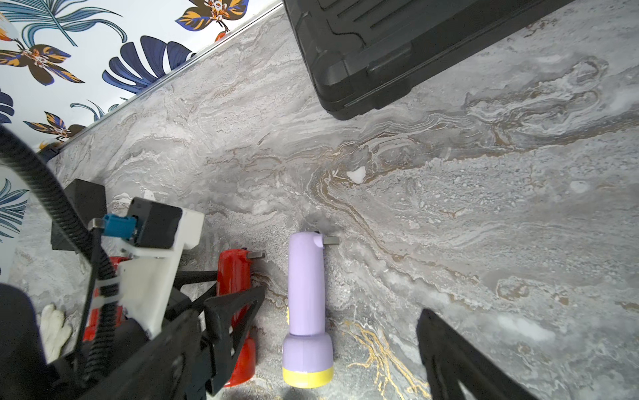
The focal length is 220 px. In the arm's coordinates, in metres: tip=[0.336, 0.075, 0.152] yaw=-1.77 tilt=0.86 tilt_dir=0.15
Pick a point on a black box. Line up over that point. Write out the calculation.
Black box: pixel (373, 46)
Spot straight below the gripper: (363, 298)
Offset right in the image ≈ 0.035 m
Offset up in the image ≈ 0.197 m
Image right, in the arm's axes = (cos(yaw), sin(yaw)) = (cos(-1.77), sin(-1.77)) = (-0.198, -0.980)
Image up, in the arm's axes = (-sin(yaw), cos(yaw)) = (0.980, -0.198)
Move = offset right × image right + offset up × image up = 0.035 × (-0.198, -0.980) + 0.197 × (0.980, -0.198) = (0.186, -0.073) m
Goal = tip + move = (0.336, 0.075) + (0.186, -0.073) = (0.522, 0.002) m
Distance to move = √(0.186² + (-0.073)²) = 0.200 m
Lined up already (within 0.02 m)? 0.200 ≥ 0.02, so no
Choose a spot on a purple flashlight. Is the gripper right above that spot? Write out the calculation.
Purple flashlight: pixel (307, 352)
Spot straight below the gripper: (363, 298)
Offset right in the image ≈ -0.045 m
Offset up in the image ≈ -0.040 m
Image right, in the arm's axes = (cos(yaw), sin(yaw)) = (cos(-1.77), sin(-1.77)) = (-0.198, -0.980)
Image up, in the arm's axes = (-sin(yaw), cos(yaw)) = (0.980, -0.198)
Move = offset right × image right + offset up × image up = -0.045 × (-0.198, -0.980) + (-0.040) × (0.980, -0.198) = (-0.030, 0.052) m
Goal = tip + move = (0.336, 0.075) + (-0.030, 0.052) = (0.306, 0.127) m
Distance to move = √((-0.030)² + 0.052²) = 0.060 m
Lined up (within 0.02 m)? 0.060 ≥ 0.02, so no
